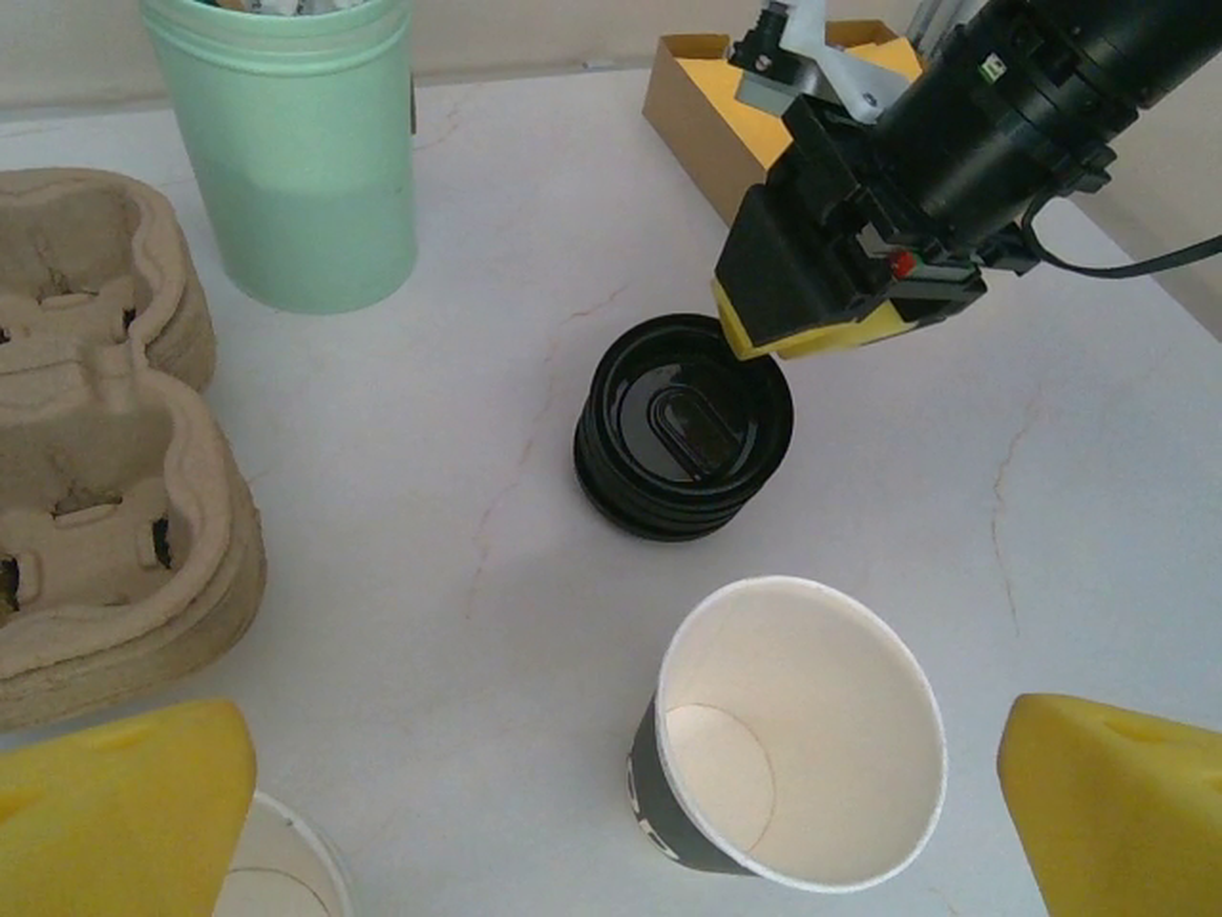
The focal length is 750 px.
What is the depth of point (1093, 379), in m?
0.490
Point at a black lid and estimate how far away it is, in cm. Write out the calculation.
Position in the image: (684, 428)
Endpoints: (596, 374), (758, 486)
Size in the image = √((758 − 596)² + (486 − 374)²) = 197 px
Real size ≈ 8.6 cm
Depth = focal length × real size / size in the image = 750 × 8.6 / 197 = 32.7 cm
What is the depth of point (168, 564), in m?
0.266
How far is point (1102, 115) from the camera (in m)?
0.207
